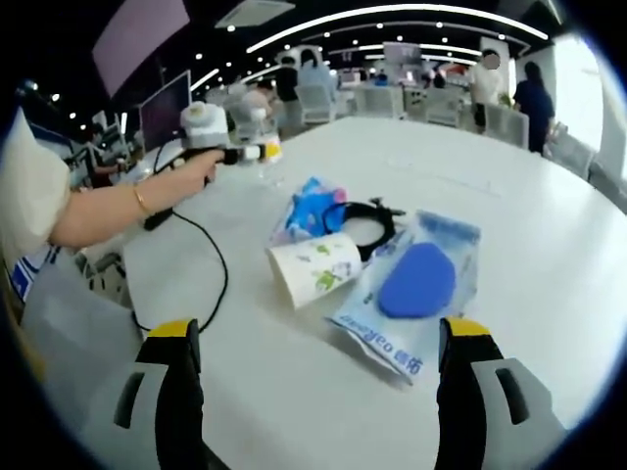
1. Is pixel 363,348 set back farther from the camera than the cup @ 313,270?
nope
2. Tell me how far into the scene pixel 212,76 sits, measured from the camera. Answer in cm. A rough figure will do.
Estimated at 351 centimeters.
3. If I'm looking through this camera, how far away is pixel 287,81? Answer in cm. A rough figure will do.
239 centimeters from the camera.
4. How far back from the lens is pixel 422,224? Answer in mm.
Roughly 260 millimeters from the viewpoint.
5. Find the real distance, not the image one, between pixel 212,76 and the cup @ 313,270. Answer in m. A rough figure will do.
roughly 5.65 meters
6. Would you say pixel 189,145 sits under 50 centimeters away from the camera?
yep
